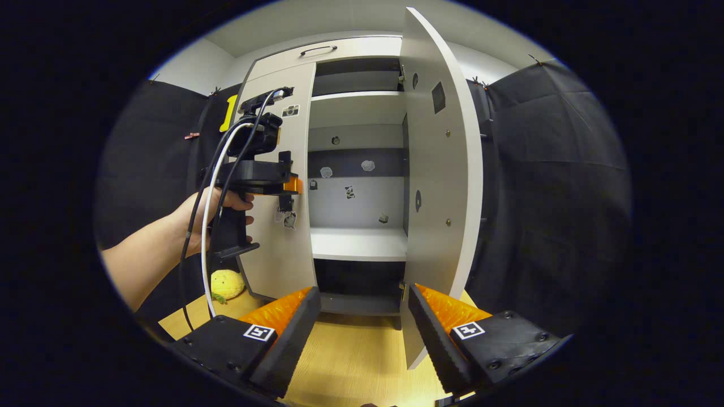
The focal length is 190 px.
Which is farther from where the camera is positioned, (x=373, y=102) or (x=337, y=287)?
(x=337, y=287)

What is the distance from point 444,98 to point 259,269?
0.545 meters

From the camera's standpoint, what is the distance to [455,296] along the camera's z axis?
137mm

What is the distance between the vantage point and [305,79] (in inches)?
11.81

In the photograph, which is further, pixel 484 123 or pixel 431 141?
pixel 484 123

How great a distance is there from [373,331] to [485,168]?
91.8 centimetres

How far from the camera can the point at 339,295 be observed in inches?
19.06

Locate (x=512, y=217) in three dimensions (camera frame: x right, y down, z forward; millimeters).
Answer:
(701, 53, 633)

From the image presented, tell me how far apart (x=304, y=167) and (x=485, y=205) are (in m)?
0.865

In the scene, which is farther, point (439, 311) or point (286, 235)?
point (286, 235)

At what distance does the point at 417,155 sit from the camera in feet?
0.936

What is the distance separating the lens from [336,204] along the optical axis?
2.047ft

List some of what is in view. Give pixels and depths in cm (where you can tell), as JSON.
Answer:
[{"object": "yellow plush toy", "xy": [226, 284], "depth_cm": 46.8}, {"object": "light wooden floor", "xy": [350, 356]}, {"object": "tall grey double-door shoe cabinet", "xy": [362, 48]}]

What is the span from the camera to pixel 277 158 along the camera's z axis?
34.1 centimetres

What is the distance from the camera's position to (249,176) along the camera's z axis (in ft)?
0.496

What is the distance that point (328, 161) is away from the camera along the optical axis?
59.9cm

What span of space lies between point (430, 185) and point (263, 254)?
0.418 metres

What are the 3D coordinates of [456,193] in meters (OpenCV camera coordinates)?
(0.081, -0.015, 0.143)
